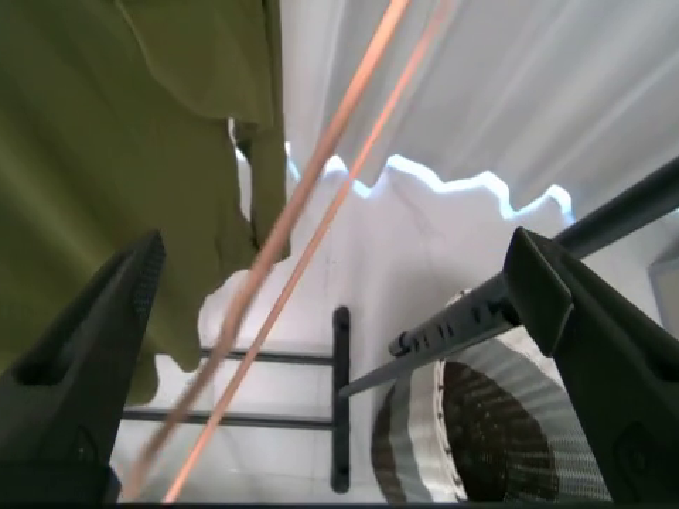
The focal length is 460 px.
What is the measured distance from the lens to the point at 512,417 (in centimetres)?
97.5

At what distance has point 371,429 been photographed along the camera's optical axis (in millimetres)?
1034

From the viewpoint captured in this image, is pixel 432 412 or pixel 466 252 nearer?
pixel 432 412

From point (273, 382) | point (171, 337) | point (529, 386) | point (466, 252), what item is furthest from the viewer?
point (466, 252)

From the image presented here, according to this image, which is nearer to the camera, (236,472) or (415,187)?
(236,472)

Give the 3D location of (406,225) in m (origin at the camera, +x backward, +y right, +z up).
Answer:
(-1.246, 0.177, 0.078)

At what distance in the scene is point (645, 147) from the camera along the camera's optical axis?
110.0 cm

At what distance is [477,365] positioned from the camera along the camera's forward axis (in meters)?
0.946

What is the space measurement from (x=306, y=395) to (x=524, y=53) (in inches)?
32.68

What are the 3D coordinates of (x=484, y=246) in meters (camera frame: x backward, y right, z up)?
(-1.275, 0.390, 0.021)

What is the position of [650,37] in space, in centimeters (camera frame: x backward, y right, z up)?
(-82.8, 53.5, 37.6)

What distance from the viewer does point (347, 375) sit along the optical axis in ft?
3.433

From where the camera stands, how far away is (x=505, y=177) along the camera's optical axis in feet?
4.238

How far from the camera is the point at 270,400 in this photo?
3.329 ft

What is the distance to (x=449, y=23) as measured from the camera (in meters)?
0.825

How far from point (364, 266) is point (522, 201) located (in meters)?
0.503

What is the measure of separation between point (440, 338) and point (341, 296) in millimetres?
645

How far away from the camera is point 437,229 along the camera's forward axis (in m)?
1.261

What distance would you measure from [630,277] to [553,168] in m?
0.426

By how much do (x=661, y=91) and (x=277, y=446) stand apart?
3.461 feet

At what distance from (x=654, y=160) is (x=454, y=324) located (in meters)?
0.977

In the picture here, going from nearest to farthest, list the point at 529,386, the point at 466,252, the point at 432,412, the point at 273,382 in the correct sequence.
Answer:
the point at 432,412, the point at 529,386, the point at 273,382, the point at 466,252

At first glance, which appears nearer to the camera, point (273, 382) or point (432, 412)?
point (432, 412)
